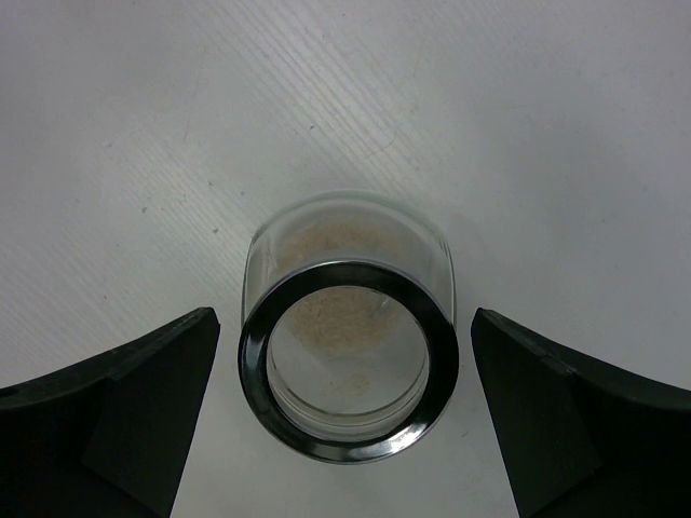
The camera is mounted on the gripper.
The distance between the lens and the spot at pixel [108, 413] is 8 cm.
Measured from the camera, the spot at pixel [497, 355] is 12 cm away.
By my estimate, the spot at pixel [659, 486] is 6 cm from the camera.
The real-world distance between the spot at pixel [497, 355] and the spot at pixel [419, 419] is approximately 3 cm.
From the lens, the spot at pixel [419, 419] is about 13 cm away.
The distance of the spot at pixel [666, 67] from the spot at pixel [108, 413] is about 27 cm.
The camera is separated from the spot at pixel [109, 285] by 23 cm.
